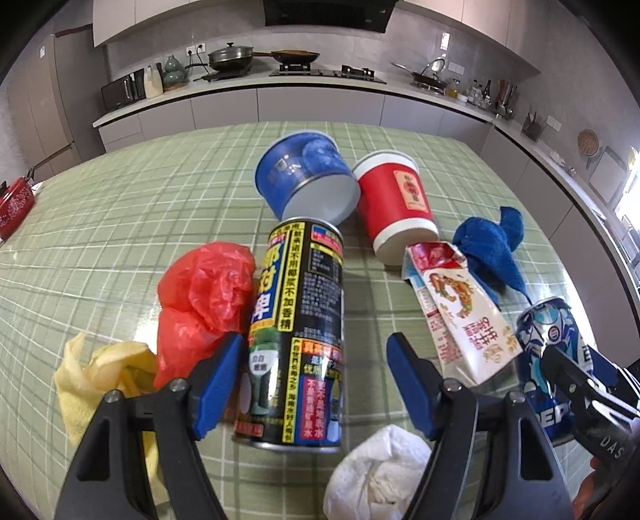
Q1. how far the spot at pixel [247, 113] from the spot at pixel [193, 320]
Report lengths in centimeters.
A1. roughly 149.9 centimeters

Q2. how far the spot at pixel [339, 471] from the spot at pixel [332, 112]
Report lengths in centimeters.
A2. roughly 154.5 centimeters

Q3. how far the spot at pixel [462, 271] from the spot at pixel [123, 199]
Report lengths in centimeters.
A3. roughly 38.3 centimeters

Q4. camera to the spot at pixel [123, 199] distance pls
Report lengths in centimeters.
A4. It's 24.0 centimeters away.

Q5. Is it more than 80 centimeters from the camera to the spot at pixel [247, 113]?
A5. yep

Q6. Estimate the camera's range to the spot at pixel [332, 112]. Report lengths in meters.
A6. 1.219 meters from the camera.

